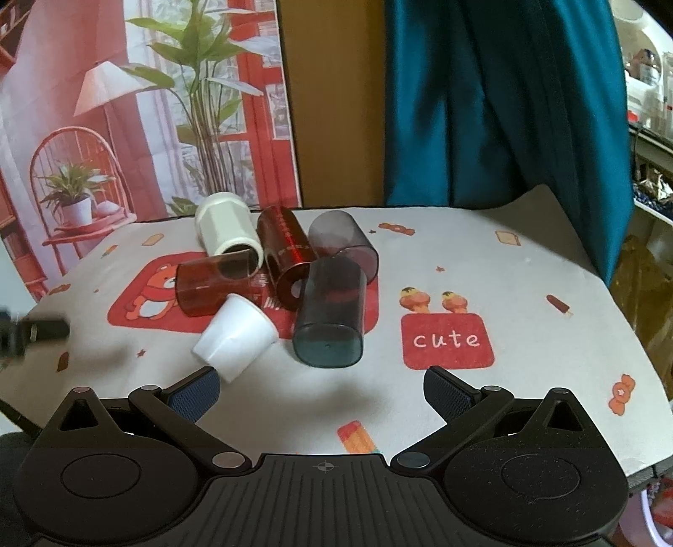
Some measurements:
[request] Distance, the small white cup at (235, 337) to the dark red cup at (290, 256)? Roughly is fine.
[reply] Approximately 5 inches
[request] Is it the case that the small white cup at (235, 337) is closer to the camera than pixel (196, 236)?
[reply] Yep
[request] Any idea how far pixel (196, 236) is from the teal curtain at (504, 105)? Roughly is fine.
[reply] Approximately 22 inches
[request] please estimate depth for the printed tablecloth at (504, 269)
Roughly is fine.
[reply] Approximately 15 inches
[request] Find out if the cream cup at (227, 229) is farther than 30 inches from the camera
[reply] Nope
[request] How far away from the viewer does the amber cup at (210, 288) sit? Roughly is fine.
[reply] Approximately 13 inches
